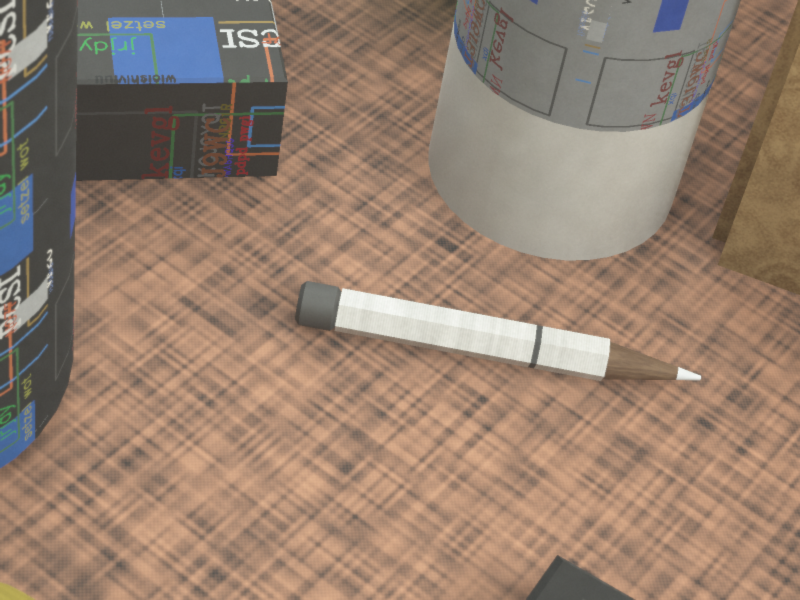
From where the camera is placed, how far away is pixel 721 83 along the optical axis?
1.588 ft

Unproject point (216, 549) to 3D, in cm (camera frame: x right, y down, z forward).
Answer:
(-3.6, 4.8, 36.5)

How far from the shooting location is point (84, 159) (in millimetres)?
423

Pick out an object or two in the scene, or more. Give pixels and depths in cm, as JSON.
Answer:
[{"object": "pencil", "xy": [476, 335], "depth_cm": 40.1}]

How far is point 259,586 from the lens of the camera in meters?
0.360

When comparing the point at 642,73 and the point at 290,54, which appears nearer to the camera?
the point at 642,73

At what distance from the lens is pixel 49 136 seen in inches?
12.51

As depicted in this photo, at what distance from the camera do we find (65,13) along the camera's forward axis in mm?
307

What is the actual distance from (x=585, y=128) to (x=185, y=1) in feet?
0.321

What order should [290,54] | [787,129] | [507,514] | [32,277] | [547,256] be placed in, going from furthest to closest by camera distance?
[290,54] → [547,256] → [787,129] → [507,514] → [32,277]

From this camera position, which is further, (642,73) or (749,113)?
(749,113)

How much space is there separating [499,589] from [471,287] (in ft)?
0.266

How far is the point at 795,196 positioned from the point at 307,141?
0.378ft

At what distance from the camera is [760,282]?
0.436m

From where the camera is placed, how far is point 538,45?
15.41 inches

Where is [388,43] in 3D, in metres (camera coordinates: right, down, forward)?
(-0.003, -0.065, 0.477)

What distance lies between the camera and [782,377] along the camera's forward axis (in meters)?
0.416

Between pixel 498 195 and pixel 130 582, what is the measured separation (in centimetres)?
12.6
